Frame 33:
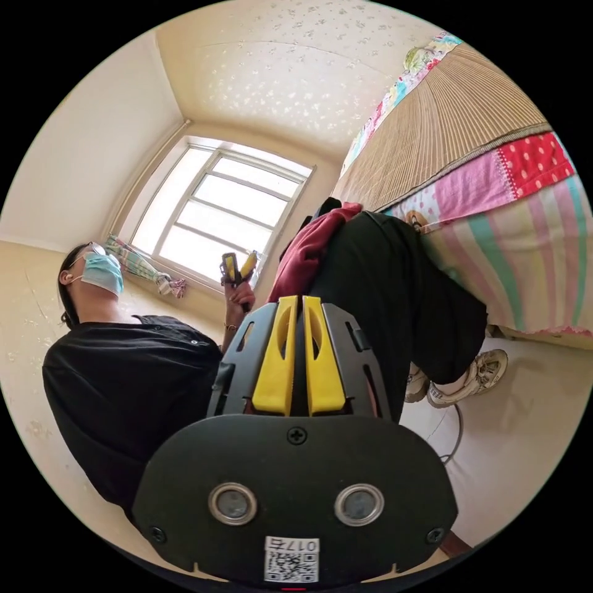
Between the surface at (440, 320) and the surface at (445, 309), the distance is three centimetres.
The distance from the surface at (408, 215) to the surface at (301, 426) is forty-six centimetres.
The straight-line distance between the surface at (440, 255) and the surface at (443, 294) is nine centimetres.
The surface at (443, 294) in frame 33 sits thirty-one centimetres from the camera.
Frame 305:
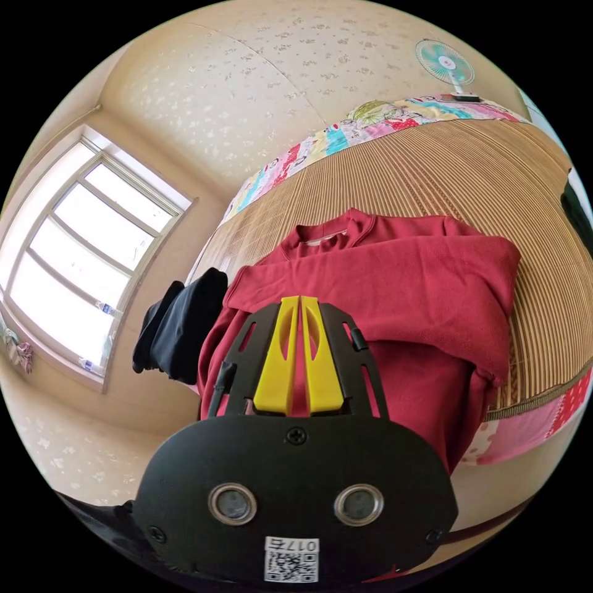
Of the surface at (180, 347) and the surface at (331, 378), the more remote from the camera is the surface at (180, 347).
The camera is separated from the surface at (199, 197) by one hundred seventy-one centimetres.
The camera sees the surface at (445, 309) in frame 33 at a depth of thirty-one centimetres.
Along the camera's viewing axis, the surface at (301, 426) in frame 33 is five centimetres out.
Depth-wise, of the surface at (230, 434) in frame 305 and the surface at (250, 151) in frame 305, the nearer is the surface at (230, 434) in frame 305.
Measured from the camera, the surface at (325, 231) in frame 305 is thirty-seven centimetres away.
